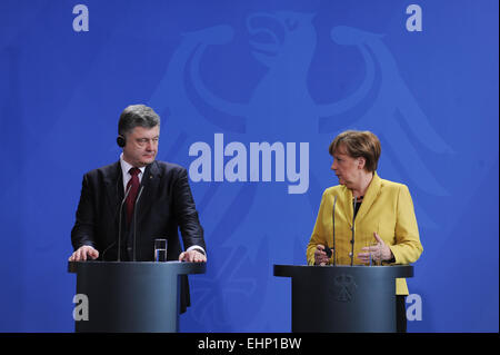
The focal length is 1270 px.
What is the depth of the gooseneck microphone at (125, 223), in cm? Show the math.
Opposite edges: (127, 183), (121, 261)
Real span across the view ≈ 40.5 cm
Apparent span = √((127 − 121)² + (261 − 183)²) = 78 px
Depth = focal length × real span ÷ apparent span = 1270 × 40.5 ÷ 78 = 659.4 cm
